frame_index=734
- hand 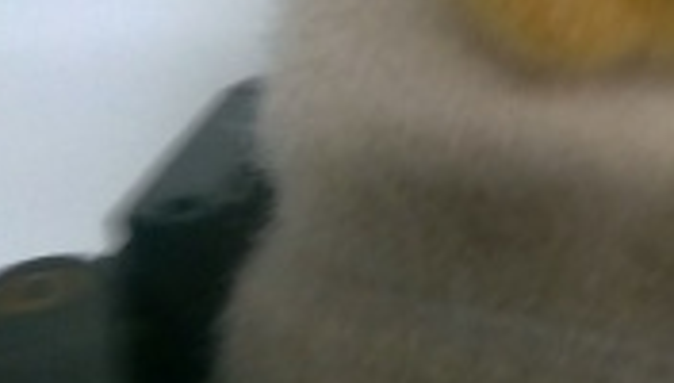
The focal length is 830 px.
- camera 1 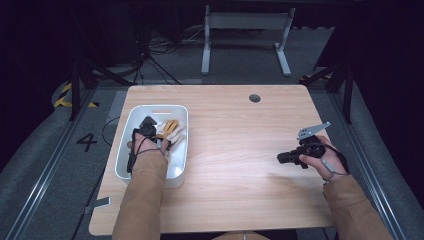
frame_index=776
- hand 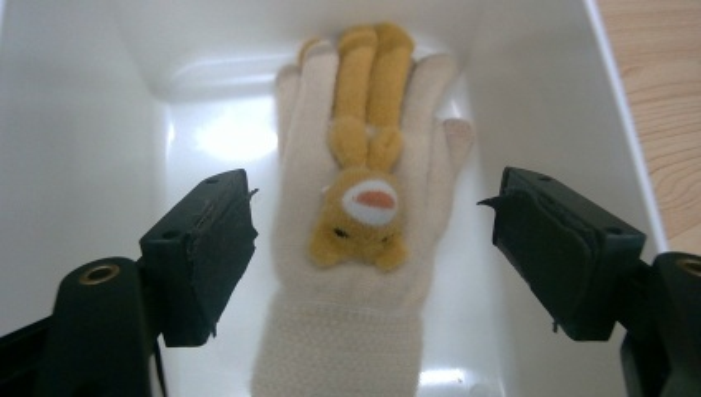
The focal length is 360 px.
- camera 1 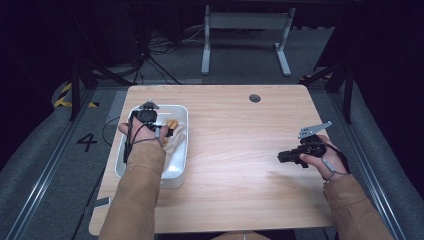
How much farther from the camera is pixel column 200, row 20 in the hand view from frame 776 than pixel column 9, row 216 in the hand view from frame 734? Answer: 8 centimeters
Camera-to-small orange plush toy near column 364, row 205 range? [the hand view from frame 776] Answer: 18 centimeters
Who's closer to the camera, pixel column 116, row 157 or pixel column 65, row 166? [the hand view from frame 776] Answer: pixel column 65, row 166
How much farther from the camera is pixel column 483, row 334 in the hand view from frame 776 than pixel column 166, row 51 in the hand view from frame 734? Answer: 8 centimeters
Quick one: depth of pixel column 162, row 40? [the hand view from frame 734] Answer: 12 centimeters
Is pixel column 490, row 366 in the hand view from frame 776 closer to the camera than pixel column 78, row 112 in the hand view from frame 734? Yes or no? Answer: no
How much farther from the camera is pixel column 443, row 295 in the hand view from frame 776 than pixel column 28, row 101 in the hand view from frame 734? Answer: 9 centimeters
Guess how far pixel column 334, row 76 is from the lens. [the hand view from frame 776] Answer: 21 centimeters
